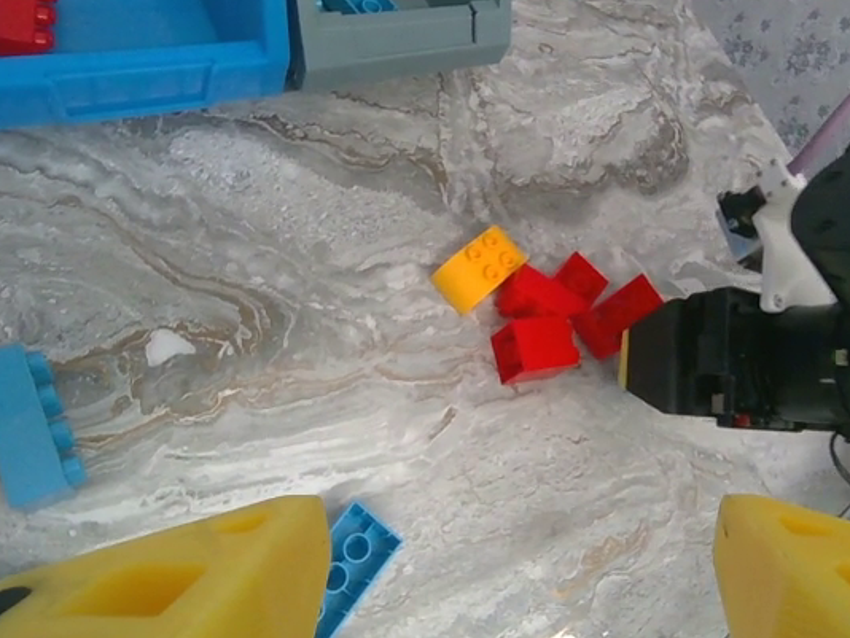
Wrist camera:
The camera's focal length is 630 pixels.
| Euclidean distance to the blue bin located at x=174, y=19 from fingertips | 16.0 in. |
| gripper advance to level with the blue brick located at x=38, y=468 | 4.7 in. |
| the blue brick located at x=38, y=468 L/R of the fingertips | Left. |
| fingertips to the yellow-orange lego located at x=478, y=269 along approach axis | 11.2 in. |
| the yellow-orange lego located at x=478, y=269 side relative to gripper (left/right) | Left. |
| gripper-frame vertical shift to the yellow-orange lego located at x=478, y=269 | Down 3.1 in. |
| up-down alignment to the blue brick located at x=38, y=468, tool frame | Down 3.7 in. |
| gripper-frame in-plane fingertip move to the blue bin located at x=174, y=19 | Left 8.3 in, up 2.4 in. |
